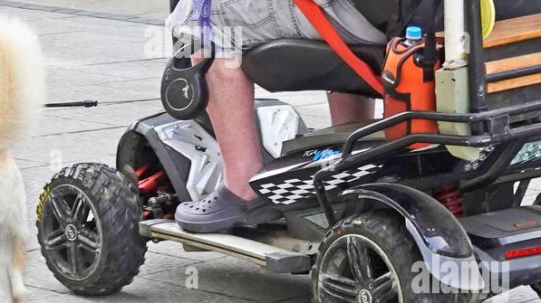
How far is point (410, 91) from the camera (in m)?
5.504
